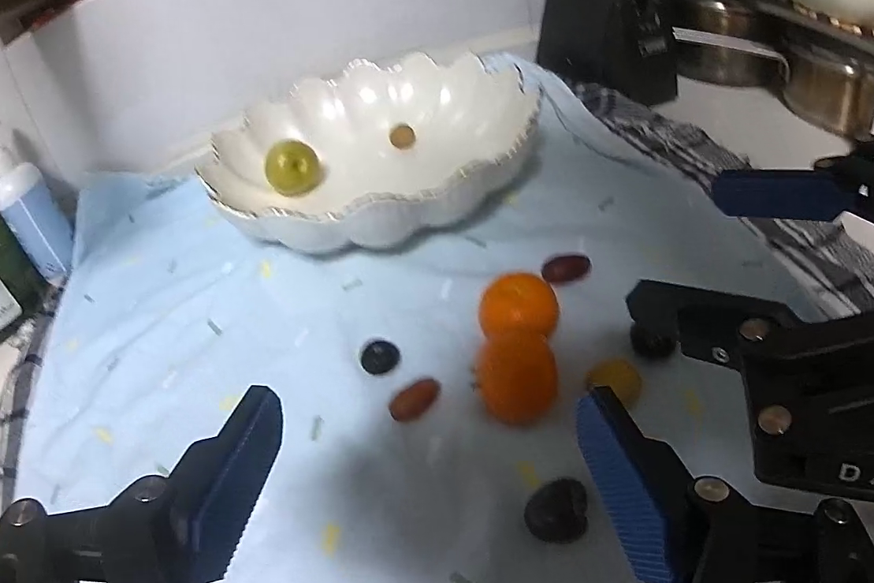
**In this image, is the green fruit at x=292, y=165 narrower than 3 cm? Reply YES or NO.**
NO

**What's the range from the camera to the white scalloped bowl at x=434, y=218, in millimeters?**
311 mm

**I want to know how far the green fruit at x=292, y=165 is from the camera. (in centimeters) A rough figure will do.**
39 cm

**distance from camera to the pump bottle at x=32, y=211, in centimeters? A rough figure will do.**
35 cm

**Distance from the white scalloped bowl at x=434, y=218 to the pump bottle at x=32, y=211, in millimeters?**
387 mm

